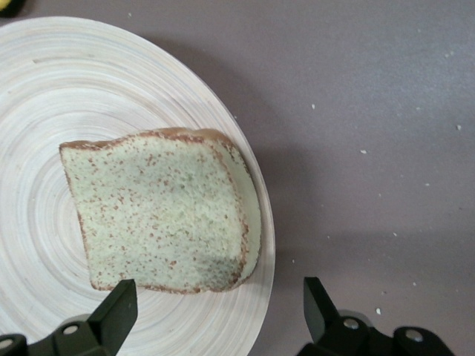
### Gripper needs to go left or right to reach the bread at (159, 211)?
Left, no doubt.

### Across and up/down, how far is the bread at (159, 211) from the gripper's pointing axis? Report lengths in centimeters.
Move 4.1 cm left and 3.5 cm up.

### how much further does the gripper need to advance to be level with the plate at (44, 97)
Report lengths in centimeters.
Around 6.5 cm to go.

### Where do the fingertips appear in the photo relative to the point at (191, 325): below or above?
The fingertips appear above the point at (191, 325) in the photo.

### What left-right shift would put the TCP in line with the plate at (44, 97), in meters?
For the plate at (44, 97): 0.135 m left.

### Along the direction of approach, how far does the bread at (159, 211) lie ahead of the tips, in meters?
0.029 m in the pointing direction.

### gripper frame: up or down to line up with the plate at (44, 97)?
It's up in the gripper's frame.

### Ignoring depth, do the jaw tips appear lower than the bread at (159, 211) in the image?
Yes.

